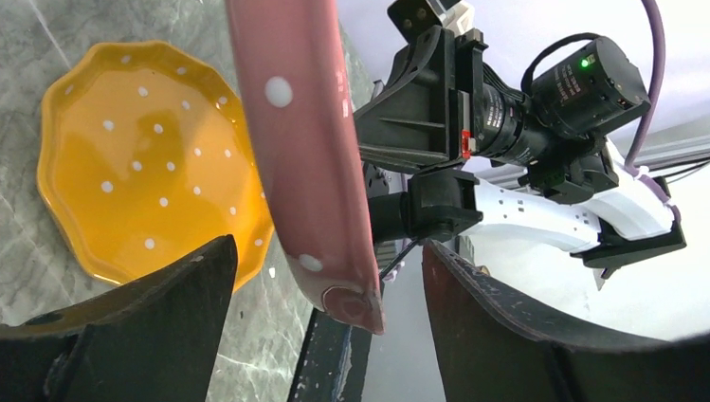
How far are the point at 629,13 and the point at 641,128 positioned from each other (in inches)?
13.82

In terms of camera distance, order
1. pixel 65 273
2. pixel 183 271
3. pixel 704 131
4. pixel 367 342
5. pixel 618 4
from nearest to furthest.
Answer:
pixel 183 271
pixel 65 273
pixel 367 342
pixel 618 4
pixel 704 131

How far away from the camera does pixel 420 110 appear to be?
11.32 inches

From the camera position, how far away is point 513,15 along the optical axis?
601 mm

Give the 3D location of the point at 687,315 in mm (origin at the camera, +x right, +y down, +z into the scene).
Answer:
(982, 337, 1222)

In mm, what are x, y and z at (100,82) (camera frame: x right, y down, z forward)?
(-167, -78, 262)

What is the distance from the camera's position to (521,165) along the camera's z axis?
1.184 ft

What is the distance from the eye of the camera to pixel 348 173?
0.090 meters

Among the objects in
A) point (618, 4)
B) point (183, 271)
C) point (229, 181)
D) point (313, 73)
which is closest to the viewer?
point (313, 73)

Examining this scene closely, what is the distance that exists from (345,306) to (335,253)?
2.5 centimetres

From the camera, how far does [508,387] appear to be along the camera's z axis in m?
0.072

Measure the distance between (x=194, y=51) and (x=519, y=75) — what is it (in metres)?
0.518

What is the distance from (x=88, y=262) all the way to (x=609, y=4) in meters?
0.681

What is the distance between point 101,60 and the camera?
0.845 ft

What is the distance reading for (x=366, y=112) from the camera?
0.267 meters

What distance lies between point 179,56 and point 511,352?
0.317 meters

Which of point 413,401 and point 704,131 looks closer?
point 413,401

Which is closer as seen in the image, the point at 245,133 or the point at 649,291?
the point at 245,133

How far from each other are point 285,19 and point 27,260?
0.226 meters

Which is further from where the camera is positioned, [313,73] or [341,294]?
[341,294]

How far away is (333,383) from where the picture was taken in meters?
0.435

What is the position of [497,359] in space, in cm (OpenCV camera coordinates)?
(2.7, 3.0, 7.7)

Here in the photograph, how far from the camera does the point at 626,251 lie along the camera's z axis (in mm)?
522
